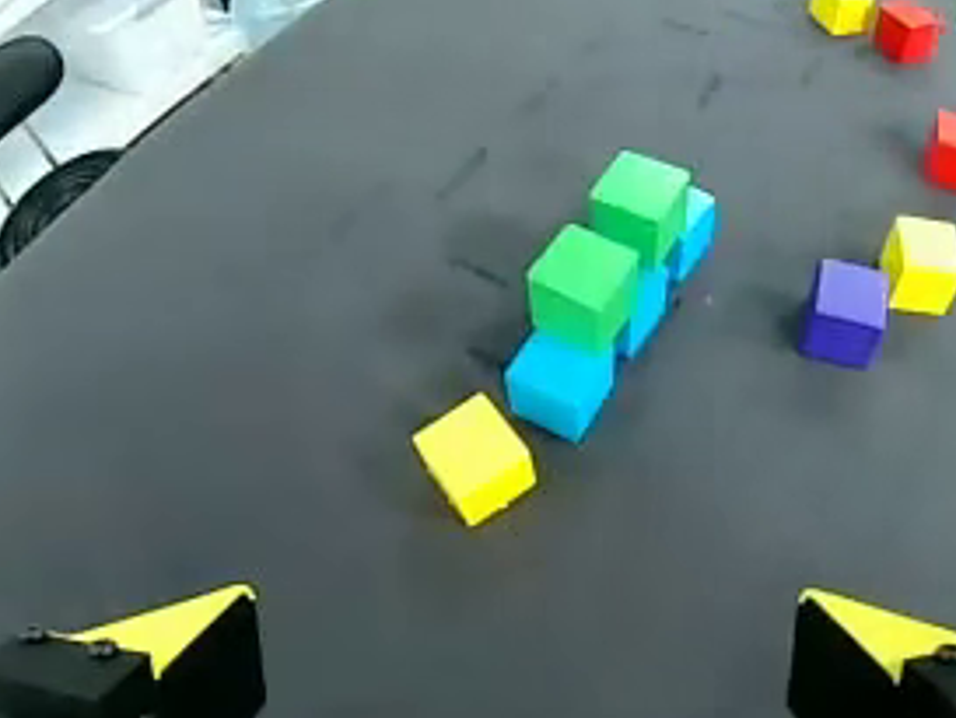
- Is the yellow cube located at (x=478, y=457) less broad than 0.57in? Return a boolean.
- false
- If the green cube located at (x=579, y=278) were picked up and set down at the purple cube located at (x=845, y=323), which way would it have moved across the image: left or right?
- right
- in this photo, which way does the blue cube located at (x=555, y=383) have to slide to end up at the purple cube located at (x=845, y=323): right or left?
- right
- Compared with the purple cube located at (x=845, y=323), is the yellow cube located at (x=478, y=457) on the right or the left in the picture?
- left
